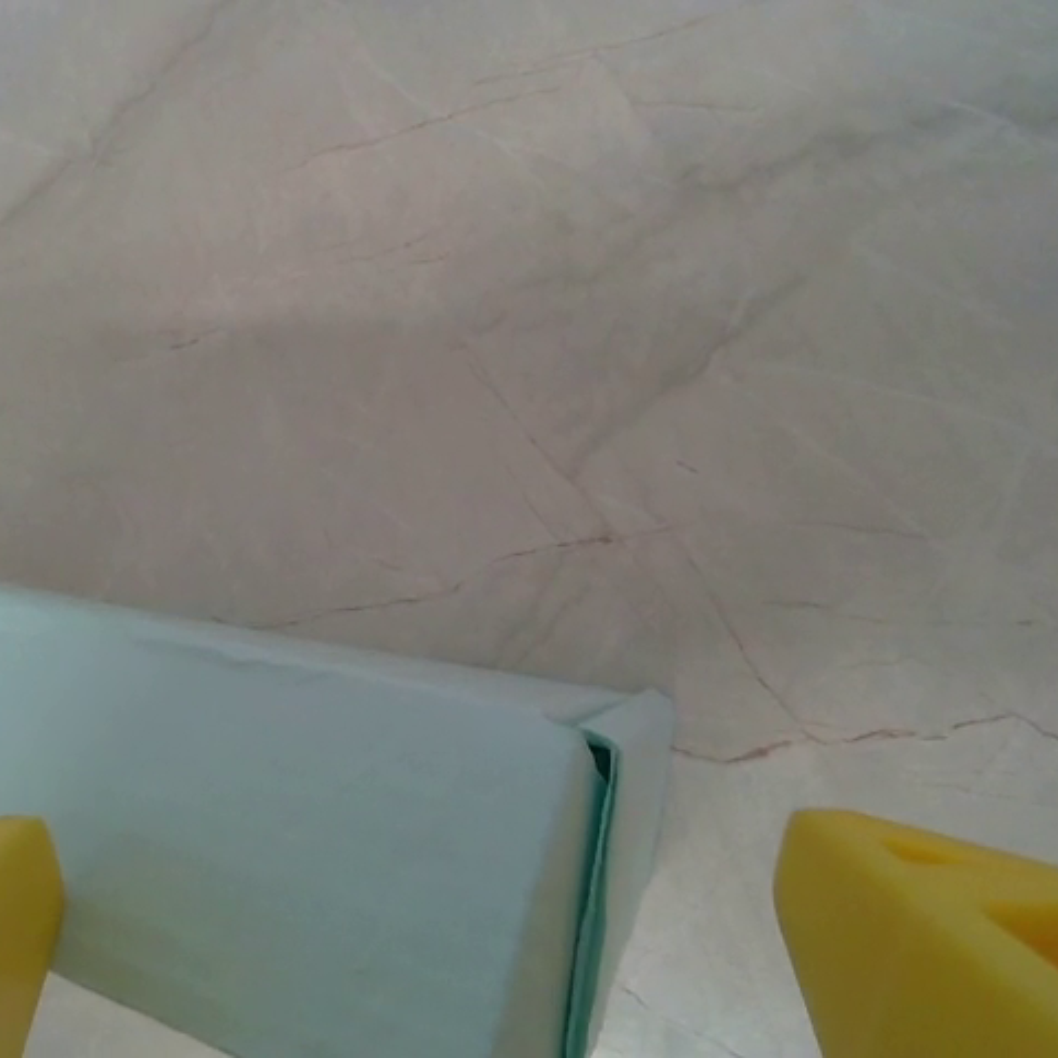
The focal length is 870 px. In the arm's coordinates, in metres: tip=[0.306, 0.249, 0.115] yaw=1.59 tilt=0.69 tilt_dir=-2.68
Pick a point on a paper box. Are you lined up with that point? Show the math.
Paper box: at (214, 794)
Where the gripper would land if lowered straight down: (415, 858)
Offset right in the picture ≈ -0.025 m
Offset up in the picture ≈ 0.005 m
Picture right, in the arm's axes = (cos(yaw), sin(yaw)) = (cos(1.59), sin(1.59)) = (-0.019, 1.000)
Picture up, in the arm's axes = (-sin(yaw), cos(yaw)) = (-1.000, -0.019)
Move = offset right · picture right + offset up · picture up = -0.025 · (-0.019, 1.000) + 0.005 · (-1.000, -0.019) = (-0.005, -0.025) m
New position = tip + move = (0.306, 0.249) + (-0.005, -0.025) = (0.301, 0.224) m
Distance to move = √((-0.005)² + (-0.025)²) = 0.025 m
Lined up (within 0.02 m)? 0.025 ≥ 0.02, so no
